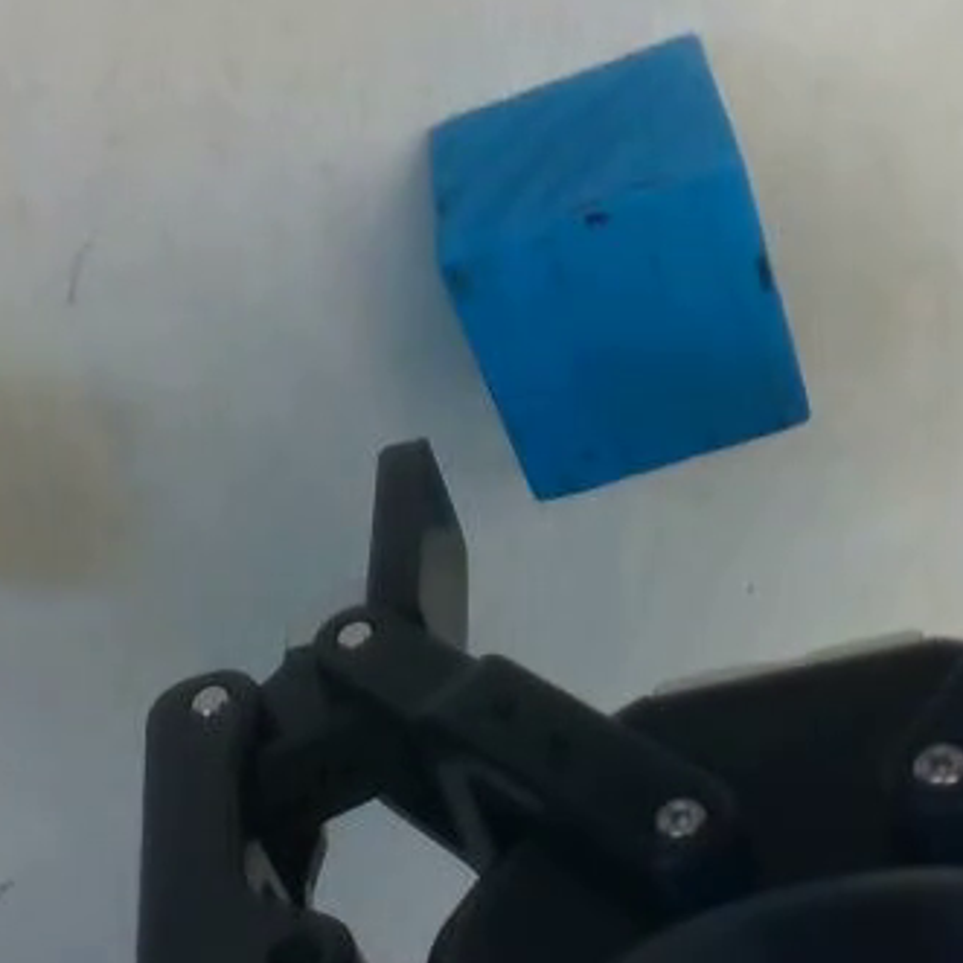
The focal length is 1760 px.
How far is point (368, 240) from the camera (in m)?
0.32
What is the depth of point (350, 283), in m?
0.33
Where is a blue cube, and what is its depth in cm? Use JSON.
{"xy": [615, 263], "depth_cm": 27.3}
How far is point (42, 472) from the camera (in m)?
0.35
